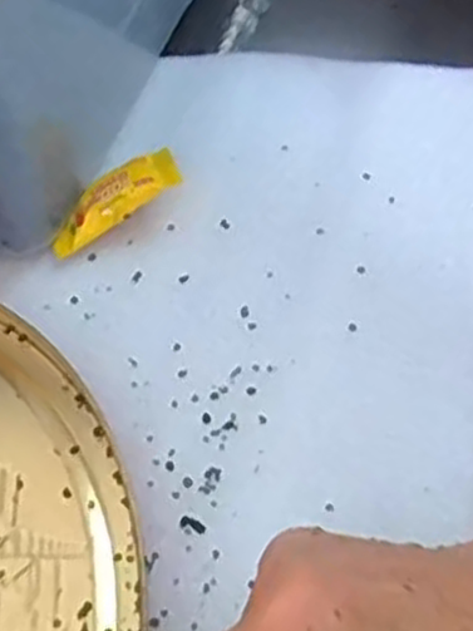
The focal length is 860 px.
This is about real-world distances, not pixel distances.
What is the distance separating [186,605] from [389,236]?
15.4 centimetres

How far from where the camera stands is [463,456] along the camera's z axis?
297 mm

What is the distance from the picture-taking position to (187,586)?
286 mm

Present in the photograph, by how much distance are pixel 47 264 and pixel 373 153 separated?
0.472 feet

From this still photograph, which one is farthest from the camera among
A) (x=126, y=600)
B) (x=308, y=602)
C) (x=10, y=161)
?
(x=10, y=161)

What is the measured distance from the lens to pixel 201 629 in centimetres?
27.8

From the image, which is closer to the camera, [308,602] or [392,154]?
[308,602]

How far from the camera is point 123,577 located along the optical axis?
11.36 inches

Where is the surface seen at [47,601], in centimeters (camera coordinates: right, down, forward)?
(-5.7, 8.6, 28.7)

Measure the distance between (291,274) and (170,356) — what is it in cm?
5.7

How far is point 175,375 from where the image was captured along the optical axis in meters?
0.33

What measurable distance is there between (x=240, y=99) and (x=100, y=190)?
8.2cm

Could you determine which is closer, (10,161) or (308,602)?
(308,602)

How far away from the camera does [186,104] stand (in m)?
0.40

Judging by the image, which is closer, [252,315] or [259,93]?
[252,315]

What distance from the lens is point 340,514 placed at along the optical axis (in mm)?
291

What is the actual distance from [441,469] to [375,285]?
7.6 centimetres

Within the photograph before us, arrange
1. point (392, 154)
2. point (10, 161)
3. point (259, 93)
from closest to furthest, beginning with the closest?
1. point (10, 161)
2. point (392, 154)
3. point (259, 93)

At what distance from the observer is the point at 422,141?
35.9cm

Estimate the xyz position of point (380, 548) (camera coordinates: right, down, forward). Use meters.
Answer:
(0.040, 0.063, 0.246)

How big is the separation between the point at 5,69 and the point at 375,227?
15.4 cm

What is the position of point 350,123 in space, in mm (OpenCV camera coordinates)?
(51, -86, 373)

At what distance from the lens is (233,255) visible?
35.2 centimetres
